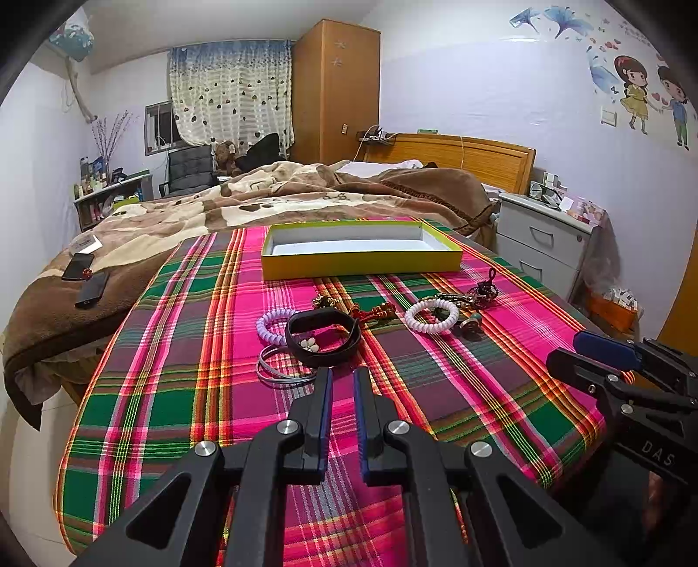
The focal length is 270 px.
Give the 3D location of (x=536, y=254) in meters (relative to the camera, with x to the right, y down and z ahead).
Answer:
(0.711, -0.189, 0.805)

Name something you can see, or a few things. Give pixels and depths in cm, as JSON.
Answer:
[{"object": "walls", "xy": [480, 96], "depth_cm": 110.2}]

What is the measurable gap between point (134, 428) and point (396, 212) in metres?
0.897

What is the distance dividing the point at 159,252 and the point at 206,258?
344mm

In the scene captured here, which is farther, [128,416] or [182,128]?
[182,128]

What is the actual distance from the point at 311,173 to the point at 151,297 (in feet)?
4.303

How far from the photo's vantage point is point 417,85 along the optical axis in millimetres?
1461

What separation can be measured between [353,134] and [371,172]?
0.674 m

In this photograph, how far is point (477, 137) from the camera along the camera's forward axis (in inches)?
49.21

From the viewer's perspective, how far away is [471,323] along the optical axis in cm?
24.0

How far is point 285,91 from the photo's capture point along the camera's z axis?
202.7 centimetres

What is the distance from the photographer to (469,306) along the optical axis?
290 mm

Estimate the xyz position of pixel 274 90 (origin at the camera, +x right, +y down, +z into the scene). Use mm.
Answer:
(-733, -2187, 2016)

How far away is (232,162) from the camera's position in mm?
2100

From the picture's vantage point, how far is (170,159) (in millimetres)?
1864

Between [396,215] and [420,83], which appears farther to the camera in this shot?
[420,83]

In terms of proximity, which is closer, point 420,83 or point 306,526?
point 306,526

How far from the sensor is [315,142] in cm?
194.5
